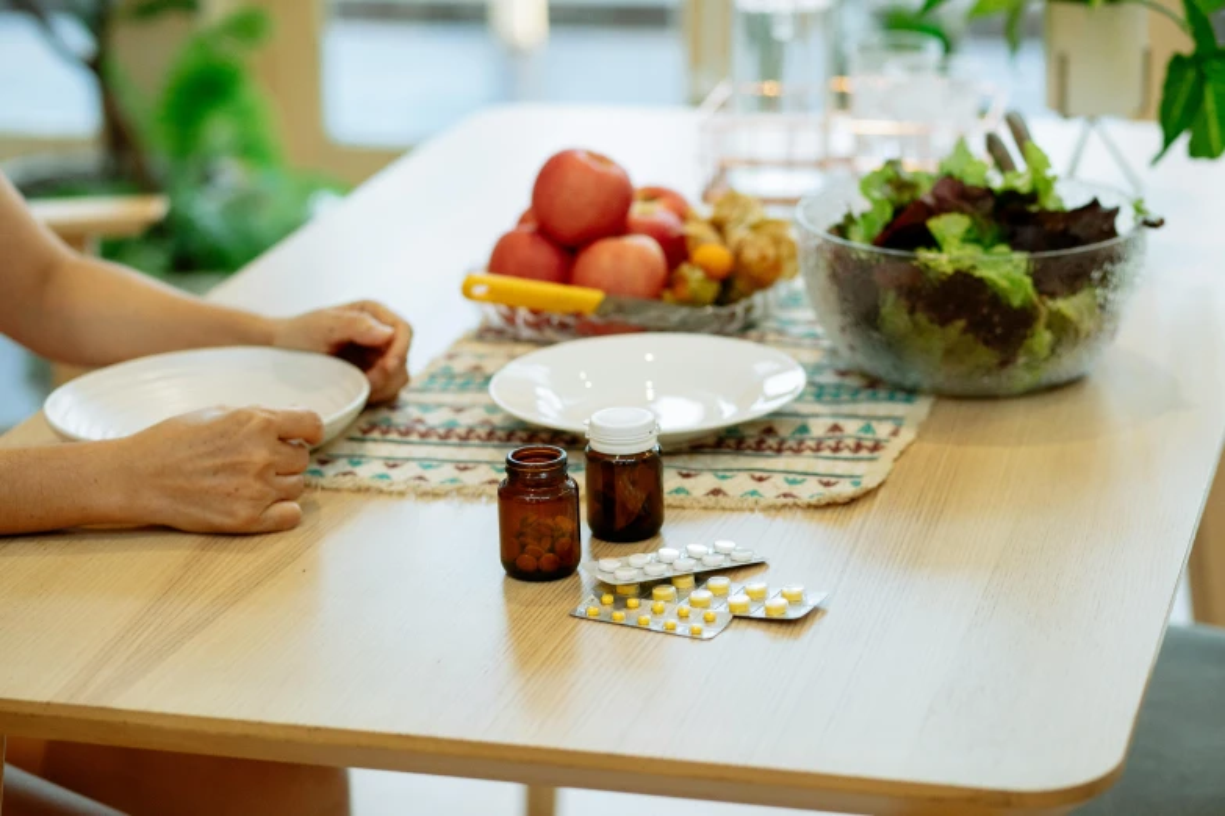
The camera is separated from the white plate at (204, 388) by 1.7 m.
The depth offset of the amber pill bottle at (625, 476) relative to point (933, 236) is -0.2 m.
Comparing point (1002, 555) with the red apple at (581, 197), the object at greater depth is the red apple at (581, 197).
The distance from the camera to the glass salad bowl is 1.7 m.
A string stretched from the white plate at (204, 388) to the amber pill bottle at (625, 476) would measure 0.4 m.
